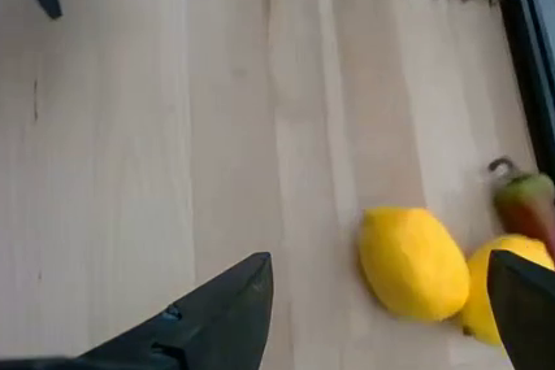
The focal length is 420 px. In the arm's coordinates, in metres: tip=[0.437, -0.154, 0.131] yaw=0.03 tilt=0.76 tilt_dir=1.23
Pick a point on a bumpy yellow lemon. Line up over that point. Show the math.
Bumpy yellow lemon: at (411, 256)
Where the gripper would land: (276, 312)
Offset right in the picture: about 0.059 m
Offset up in the picture: about 0.026 m
Picture right, in the arm's axes = (cos(yaw), sin(yaw)) = (cos(0.03), sin(0.03)) = (1.000, 0.030)
Picture up, in the arm's axes = (-sin(yaw), cos(yaw)) = (-0.030, 1.000)
Move = offset right * picture right + offset up * picture up = 0.059 * (1.000, 0.030) + 0.026 * (-0.030, 1.000) = (0.058, 0.028) m
New position = tip + move = (0.437, -0.154) + (0.058, 0.028) = (0.495, -0.126) m
Length of the move = sqrt(0.058^2 + 0.028^2) = 0.064 m
Lined up before the move (within 0.02 m)? 0.064 >= 0.02, so no
